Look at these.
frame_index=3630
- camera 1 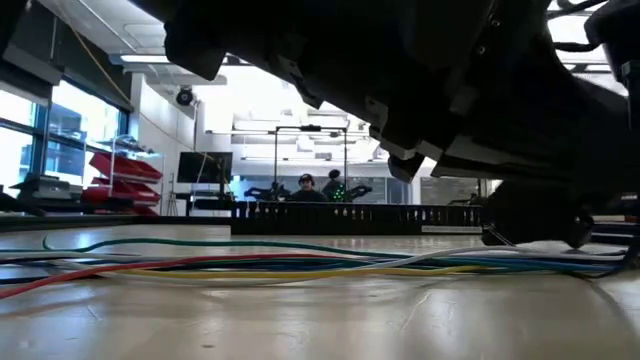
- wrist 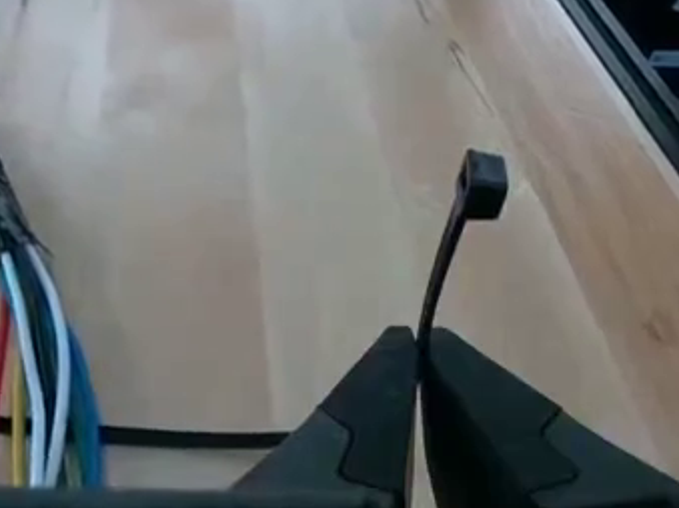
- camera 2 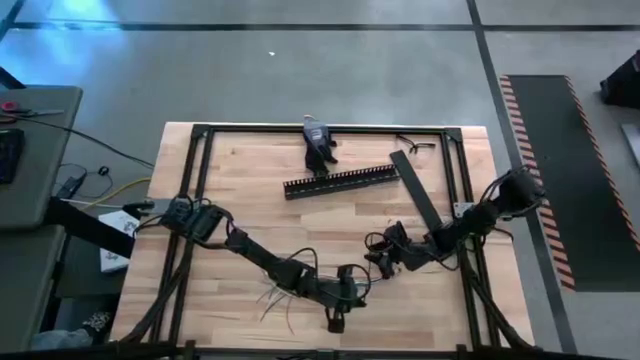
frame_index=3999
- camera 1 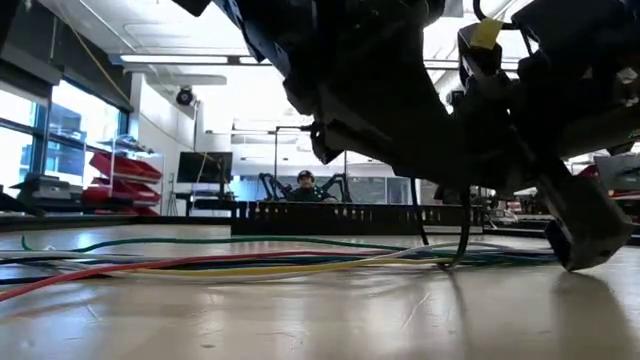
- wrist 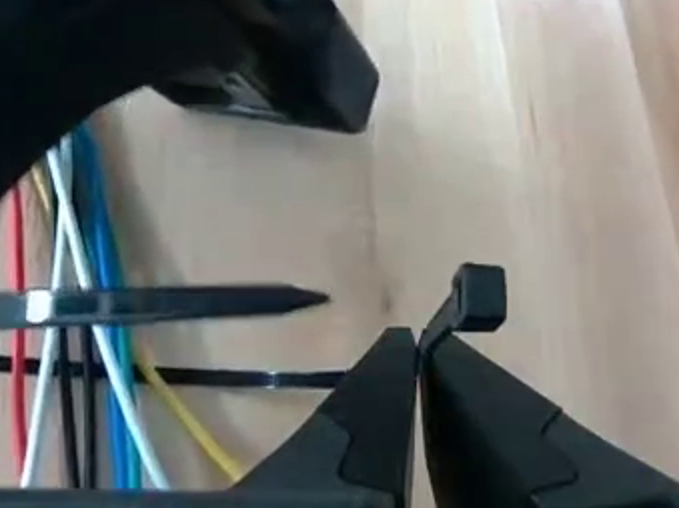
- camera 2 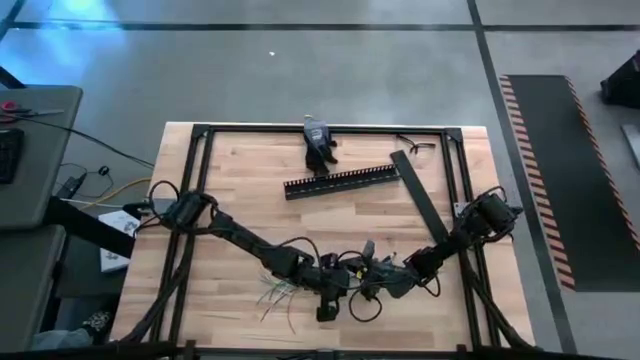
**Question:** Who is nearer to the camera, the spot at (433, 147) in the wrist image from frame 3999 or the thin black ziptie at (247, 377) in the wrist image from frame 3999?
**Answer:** thin black ziptie at (247, 377) in the wrist image from frame 3999

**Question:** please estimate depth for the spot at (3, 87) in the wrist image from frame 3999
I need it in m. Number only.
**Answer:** 0.077

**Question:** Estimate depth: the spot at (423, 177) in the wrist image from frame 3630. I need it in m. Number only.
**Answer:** 0.208

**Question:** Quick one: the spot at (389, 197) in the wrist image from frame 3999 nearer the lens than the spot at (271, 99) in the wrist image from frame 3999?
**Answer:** Nope.

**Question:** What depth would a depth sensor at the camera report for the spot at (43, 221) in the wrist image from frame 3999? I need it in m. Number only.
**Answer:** 0.155

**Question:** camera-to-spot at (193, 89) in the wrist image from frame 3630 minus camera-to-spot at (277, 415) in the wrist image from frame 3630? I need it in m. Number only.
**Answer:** 0.076

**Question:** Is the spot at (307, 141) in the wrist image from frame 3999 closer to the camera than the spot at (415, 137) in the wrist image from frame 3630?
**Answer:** Yep.

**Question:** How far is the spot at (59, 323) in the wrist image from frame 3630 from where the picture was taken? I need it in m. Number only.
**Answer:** 0.153

